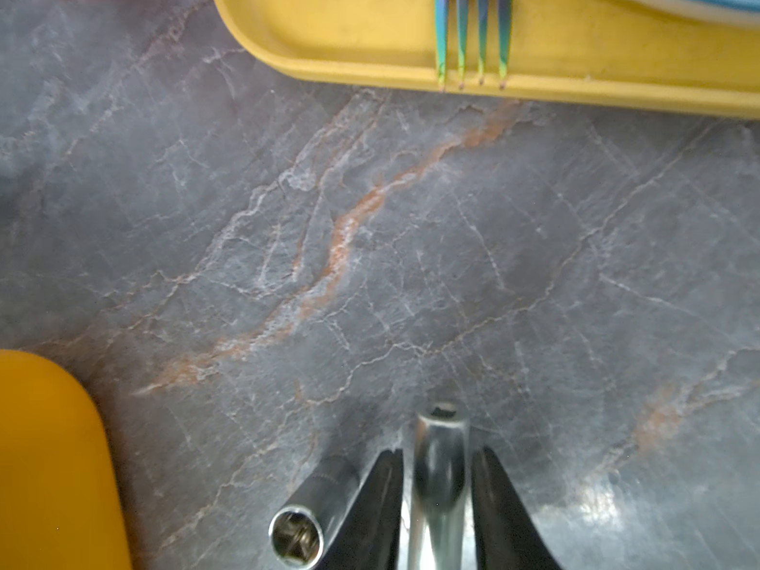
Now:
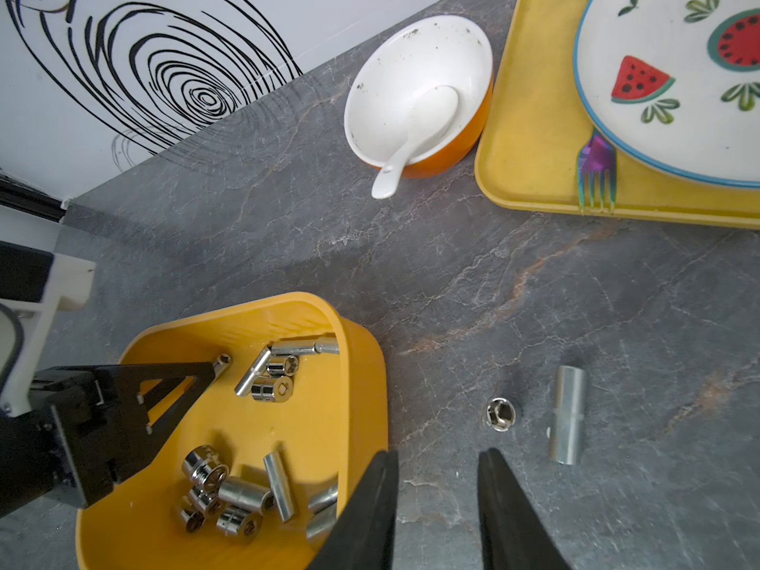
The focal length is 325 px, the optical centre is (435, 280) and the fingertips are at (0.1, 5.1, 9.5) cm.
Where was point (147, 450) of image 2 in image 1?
out of view
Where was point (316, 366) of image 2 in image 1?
out of view
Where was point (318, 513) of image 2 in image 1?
out of view
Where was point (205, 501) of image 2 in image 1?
out of view
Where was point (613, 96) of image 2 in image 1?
out of view
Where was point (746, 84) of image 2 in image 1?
out of view
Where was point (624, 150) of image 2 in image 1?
out of view
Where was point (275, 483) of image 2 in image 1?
out of view
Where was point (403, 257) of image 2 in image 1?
[111, 196]
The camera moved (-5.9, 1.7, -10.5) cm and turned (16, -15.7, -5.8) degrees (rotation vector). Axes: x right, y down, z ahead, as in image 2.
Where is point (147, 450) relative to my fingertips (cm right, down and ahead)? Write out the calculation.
In image 1: out of view, so can't triangulate
Depth by eye ≈ 21.6 cm
Right of the camera ≈ -19.2 cm
Down from the camera ≈ 10.5 cm
From the fingertips = (right, down, depth) - fingertips = (-19.2, 10.5, 21.6) - (0.1, 5.1, 9.5) = (-19.3, 5.4, 12.1) cm
Between the fingers? no
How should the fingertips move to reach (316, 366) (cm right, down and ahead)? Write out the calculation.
In image 1: out of view, so can't triangulate
Depth by eye ≈ 26.6 cm
Right of the camera ≈ -9.8 cm
Down from the camera ≈ 6.6 cm
From the fingertips = (right, down, depth) - fingertips = (-9.8, 6.6, 26.6) - (0.1, 5.1, 9.5) = (-9.9, 1.5, 17.1) cm
Between the fingers? no
